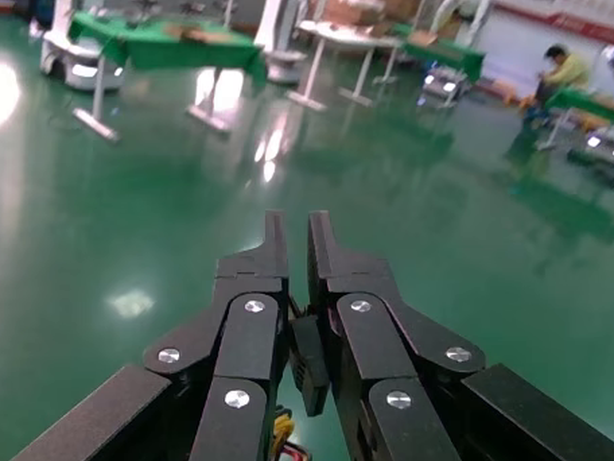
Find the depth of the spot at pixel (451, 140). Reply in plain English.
Maybe 575 cm.
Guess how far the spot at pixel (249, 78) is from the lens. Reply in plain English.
Around 578 cm.
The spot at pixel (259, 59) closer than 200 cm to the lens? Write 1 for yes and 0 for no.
0
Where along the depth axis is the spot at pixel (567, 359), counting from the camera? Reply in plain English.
It's about 290 cm away.
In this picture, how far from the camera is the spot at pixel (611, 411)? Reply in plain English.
Somewhere near 263 cm.
